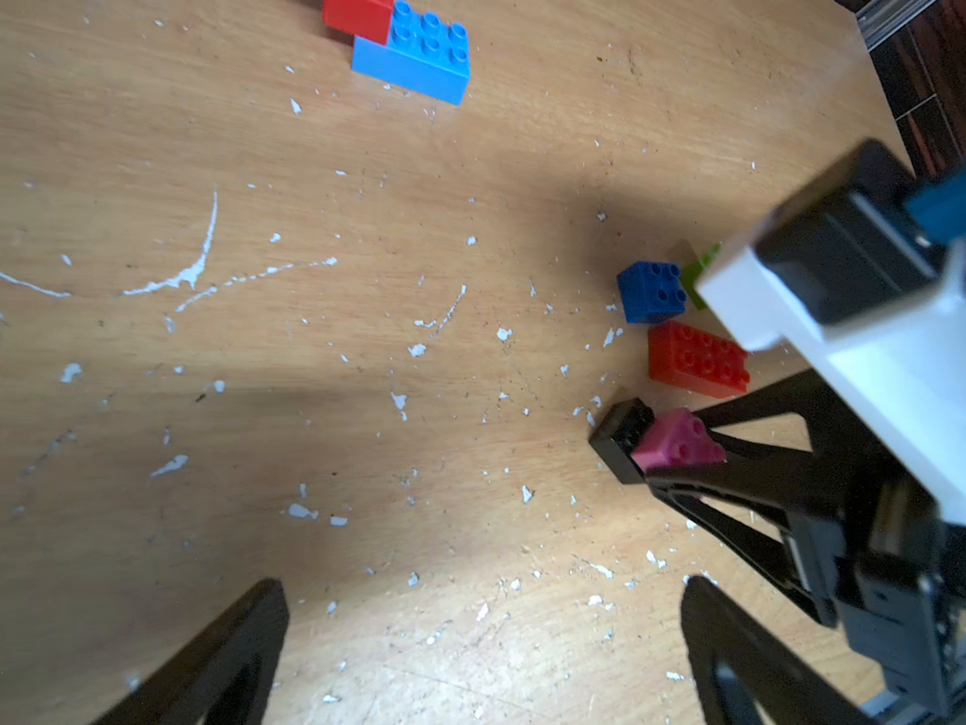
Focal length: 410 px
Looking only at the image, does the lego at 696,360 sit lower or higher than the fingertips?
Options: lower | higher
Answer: higher
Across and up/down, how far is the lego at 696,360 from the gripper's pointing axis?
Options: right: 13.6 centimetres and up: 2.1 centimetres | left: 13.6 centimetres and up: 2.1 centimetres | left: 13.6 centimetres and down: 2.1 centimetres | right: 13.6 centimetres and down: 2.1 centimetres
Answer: right: 13.6 centimetres and down: 2.1 centimetres
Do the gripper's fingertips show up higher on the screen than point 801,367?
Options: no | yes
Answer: no
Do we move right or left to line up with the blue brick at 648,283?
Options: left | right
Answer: right
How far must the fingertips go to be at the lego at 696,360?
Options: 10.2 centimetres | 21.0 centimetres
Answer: 21.0 centimetres
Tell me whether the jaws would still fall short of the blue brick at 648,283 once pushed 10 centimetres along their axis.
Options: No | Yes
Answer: Yes
